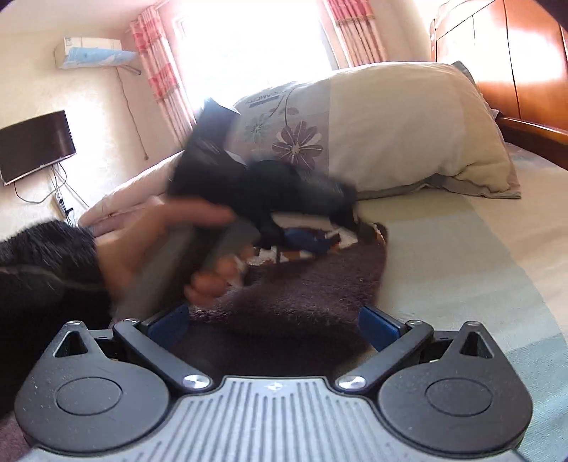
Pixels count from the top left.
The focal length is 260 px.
What is the range offset of the surface at (414, 223) behind the surface at (330, 210)? 122 millimetres.
Depth of the surface at (145, 63) minus depth of the surface at (369, 437)? 2168 millimetres.
I'd like to know the distance between the surface at (61, 245) and the surface at (145, 63). 3149 millimetres.
The surface at (158, 59): more than 5000 millimetres from the lens or not? Return a boolean. False
What's the depth to the surface at (61, 245)? 166 millimetres.
Depth to the surface at (147, 39), please. 2069 millimetres.
How far does the surface at (369, 437) sit from the surface at (147, 39)? 3424 millimetres.
